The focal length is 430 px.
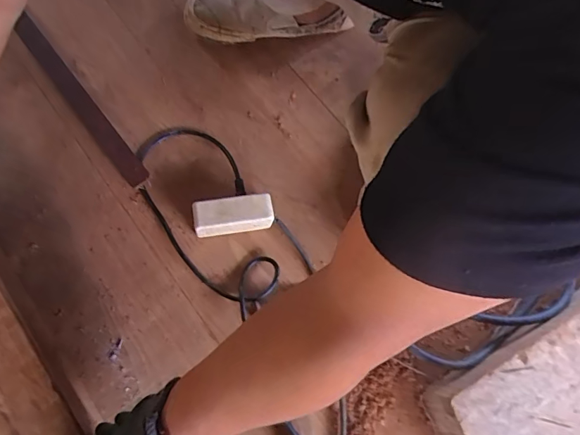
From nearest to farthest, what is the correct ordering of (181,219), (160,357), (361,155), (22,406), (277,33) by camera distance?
(361,155) → (22,406) → (160,357) → (181,219) → (277,33)

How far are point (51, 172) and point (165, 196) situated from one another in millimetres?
175

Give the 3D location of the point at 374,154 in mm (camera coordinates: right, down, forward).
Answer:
(54, -42, 292)

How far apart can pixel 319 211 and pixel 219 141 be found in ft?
0.606

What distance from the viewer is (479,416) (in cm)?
52.8

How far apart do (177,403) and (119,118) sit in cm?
43.7

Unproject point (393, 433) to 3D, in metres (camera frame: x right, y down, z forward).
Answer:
(0.127, 0.272, 0.566)

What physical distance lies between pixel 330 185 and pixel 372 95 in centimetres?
32.9

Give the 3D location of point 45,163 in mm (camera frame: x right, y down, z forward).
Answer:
(-366, -81, 598)

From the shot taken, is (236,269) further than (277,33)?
No

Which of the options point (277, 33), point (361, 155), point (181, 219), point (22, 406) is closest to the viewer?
point (361, 155)

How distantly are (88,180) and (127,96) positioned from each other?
0.147m

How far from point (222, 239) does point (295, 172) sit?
0.501 feet

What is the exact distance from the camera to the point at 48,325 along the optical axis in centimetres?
53.5

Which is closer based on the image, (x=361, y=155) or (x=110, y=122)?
(x=361, y=155)

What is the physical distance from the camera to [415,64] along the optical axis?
29.1 cm

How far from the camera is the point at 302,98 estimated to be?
676mm

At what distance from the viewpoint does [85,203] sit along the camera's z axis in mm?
588

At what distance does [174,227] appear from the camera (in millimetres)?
596

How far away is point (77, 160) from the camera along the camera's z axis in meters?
0.604

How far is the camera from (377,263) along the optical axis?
0.776ft

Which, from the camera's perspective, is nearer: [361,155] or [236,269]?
[361,155]

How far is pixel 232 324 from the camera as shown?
57.2cm
